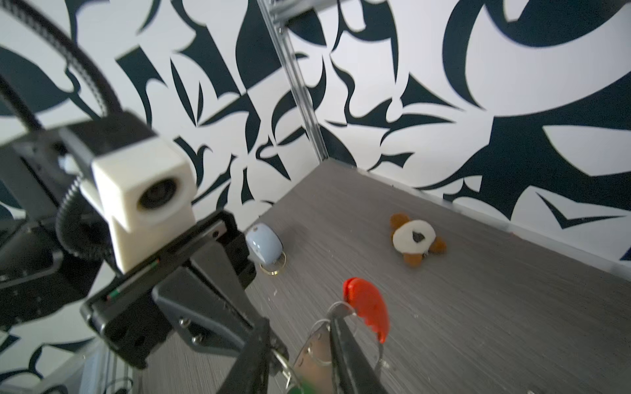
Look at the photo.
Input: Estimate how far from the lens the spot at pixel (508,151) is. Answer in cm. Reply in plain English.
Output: Relative to the camera, the spot at pixel (508,151) sits at a depth of 35.2 cm.
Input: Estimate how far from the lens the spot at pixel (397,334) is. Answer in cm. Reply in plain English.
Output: Relative to the camera, the spot at pixel (397,334) sits at a depth of 34.6 cm.
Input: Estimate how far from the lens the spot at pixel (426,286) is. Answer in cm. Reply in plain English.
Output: Relative to the camera, the spot at pixel (426,286) sits at a depth of 37.6 cm.
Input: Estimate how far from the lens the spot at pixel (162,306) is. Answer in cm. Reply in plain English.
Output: Relative to the camera, the spot at pixel (162,306) sits at a depth of 12.6 cm.
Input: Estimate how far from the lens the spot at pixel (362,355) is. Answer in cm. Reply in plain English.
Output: Relative to the camera, the spot at pixel (362,355) sits at a depth of 6.8 cm.
